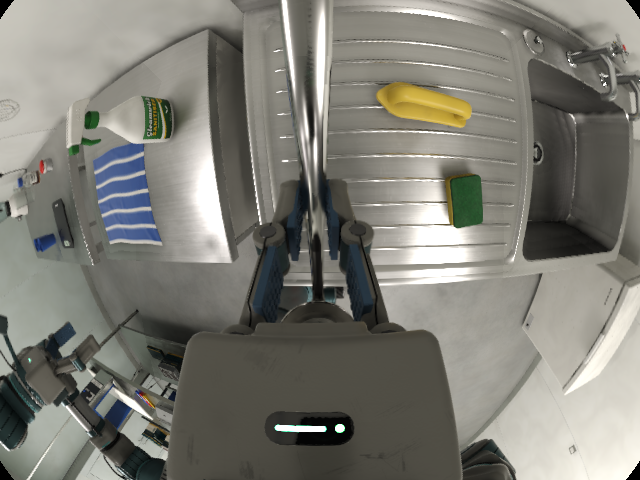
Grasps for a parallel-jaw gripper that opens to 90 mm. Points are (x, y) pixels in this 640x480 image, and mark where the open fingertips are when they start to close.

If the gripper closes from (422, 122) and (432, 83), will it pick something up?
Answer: Yes

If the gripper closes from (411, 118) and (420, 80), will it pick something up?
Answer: Yes

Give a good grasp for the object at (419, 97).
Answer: [[420, 122], [432, 82]]

